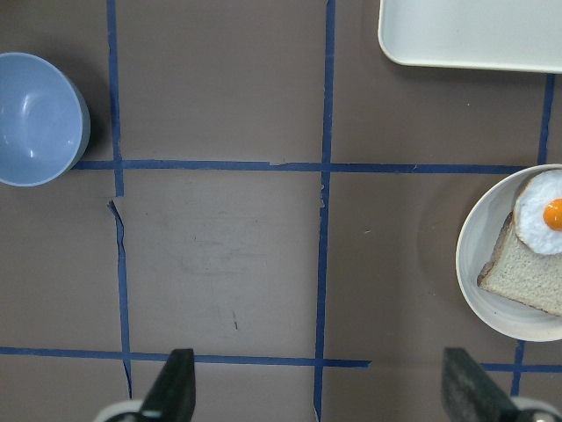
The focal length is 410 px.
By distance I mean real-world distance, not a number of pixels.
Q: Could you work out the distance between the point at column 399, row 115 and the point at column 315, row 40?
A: ~123 mm.
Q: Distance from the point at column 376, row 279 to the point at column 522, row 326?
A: ~176 mm.
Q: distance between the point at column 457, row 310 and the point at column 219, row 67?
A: ~395 mm.
